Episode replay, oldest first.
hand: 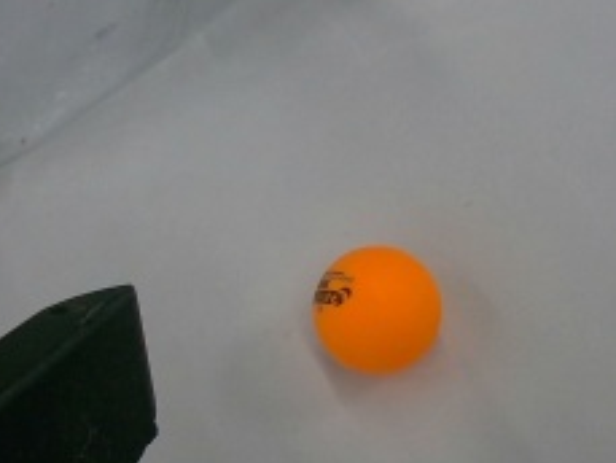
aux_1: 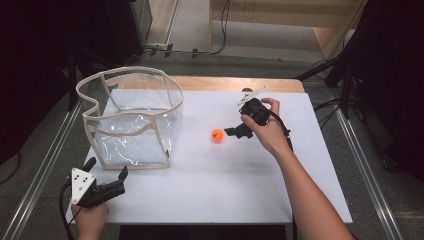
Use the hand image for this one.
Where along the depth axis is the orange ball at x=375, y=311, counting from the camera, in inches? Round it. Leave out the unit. 7
